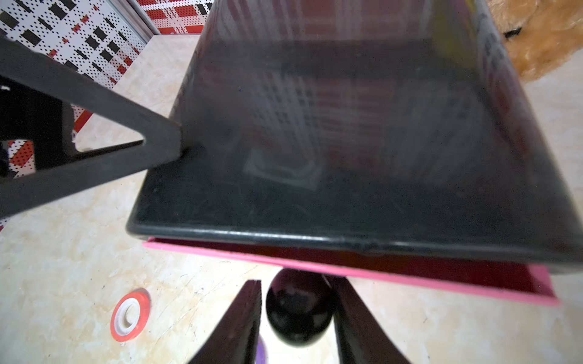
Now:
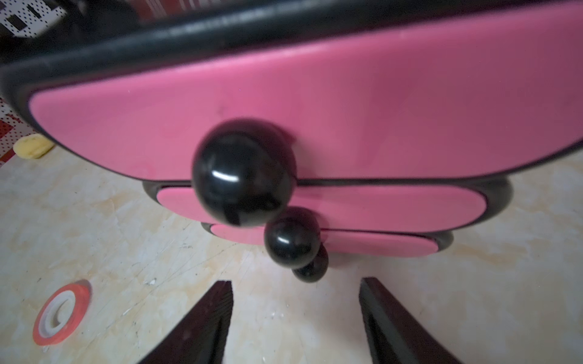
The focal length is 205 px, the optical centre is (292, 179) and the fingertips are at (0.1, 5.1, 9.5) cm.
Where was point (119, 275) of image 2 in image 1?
[171, 285]
